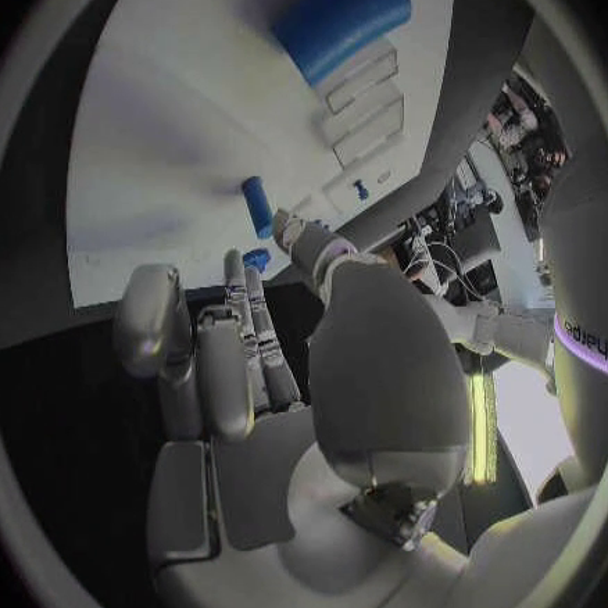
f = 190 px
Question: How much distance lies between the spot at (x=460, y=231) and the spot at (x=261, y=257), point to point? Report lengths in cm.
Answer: I get 167.7 centimeters.

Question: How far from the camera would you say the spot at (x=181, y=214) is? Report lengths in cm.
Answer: The depth is 13.1 centimeters.

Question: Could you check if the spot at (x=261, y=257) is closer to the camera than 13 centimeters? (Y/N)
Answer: N

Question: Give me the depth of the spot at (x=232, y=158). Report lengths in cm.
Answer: About 11.6 centimeters from the camera.

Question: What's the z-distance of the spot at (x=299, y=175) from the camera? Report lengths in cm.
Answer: Its depth is about 17.0 centimeters.

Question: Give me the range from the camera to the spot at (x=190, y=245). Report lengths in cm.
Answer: Close to 17.5 centimeters.

